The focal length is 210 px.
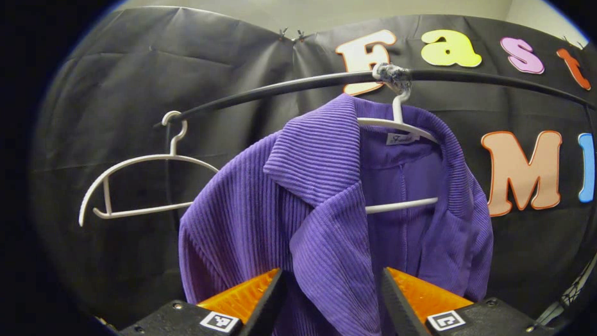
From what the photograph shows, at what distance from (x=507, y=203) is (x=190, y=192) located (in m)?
0.928

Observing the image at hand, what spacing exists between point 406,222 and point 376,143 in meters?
0.116

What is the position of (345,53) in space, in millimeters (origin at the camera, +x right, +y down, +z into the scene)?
(175, -551, 722)

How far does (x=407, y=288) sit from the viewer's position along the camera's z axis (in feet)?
0.276

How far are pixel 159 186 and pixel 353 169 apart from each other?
0.560m

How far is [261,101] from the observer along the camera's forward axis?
0.755 m

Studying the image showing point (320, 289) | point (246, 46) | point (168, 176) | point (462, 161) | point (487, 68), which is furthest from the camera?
point (246, 46)

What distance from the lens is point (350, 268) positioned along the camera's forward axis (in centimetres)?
11.1

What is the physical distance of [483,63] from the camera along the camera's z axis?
398 millimetres

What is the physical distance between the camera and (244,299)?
3.35 inches

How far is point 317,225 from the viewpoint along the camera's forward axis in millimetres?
122

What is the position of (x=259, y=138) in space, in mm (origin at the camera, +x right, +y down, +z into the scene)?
(-145, -121, 736)

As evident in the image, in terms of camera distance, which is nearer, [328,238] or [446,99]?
[328,238]

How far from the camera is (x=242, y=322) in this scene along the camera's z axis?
6.2 centimetres

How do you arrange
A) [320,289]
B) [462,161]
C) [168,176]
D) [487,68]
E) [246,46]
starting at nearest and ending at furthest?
[320,289] < [462,161] < [168,176] < [487,68] < [246,46]

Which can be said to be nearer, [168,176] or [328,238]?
[328,238]

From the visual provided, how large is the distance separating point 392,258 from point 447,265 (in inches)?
3.03

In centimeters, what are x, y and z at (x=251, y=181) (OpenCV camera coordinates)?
(-3.2, 1.0, 13.4)

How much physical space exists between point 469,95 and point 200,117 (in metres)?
0.845

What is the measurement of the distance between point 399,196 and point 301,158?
141mm

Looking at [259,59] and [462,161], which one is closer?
[462,161]

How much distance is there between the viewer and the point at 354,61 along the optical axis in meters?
0.696

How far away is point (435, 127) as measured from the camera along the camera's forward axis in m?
0.189
